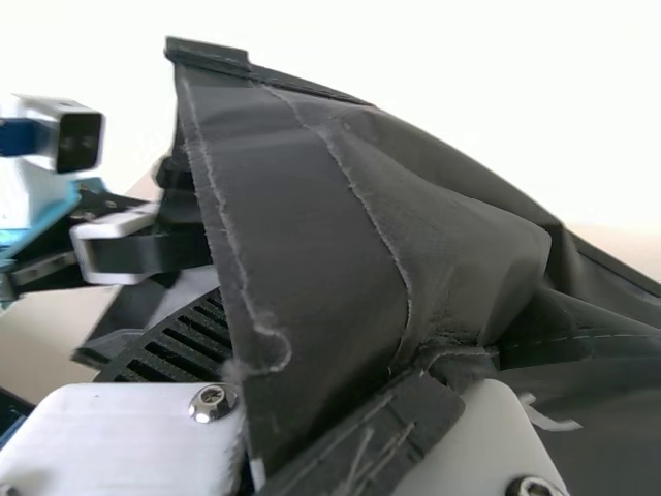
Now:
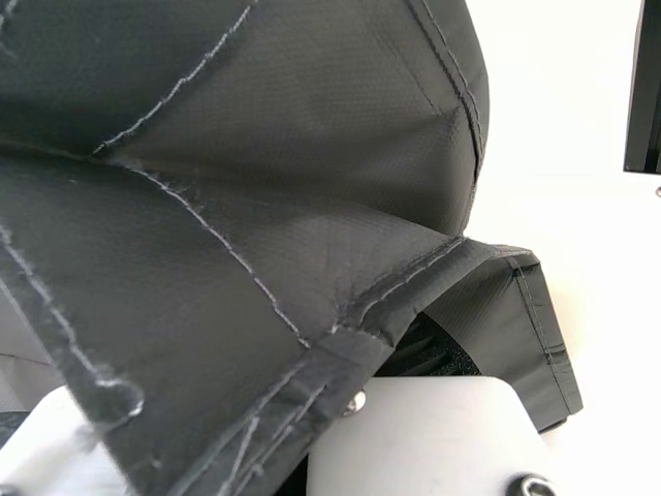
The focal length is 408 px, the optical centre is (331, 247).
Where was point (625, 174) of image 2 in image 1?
out of view
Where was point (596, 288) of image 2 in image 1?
out of view
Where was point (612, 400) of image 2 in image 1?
out of view
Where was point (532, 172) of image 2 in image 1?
out of view
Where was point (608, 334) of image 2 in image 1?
out of view
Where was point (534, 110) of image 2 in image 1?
out of view
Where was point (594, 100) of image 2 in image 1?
out of view
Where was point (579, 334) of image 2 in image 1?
out of view
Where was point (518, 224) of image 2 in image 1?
out of view
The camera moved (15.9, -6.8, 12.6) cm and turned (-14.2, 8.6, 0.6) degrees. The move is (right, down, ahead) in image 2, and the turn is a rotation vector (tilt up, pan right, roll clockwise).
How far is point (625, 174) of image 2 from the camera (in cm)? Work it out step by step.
Match in image 1: out of view, so can't triangulate
Depth by eye ≈ 38.6 cm
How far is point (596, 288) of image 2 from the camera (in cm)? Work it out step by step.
Match in image 1: out of view, so can't triangulate
Depth by eye ≈ 34.8 cm
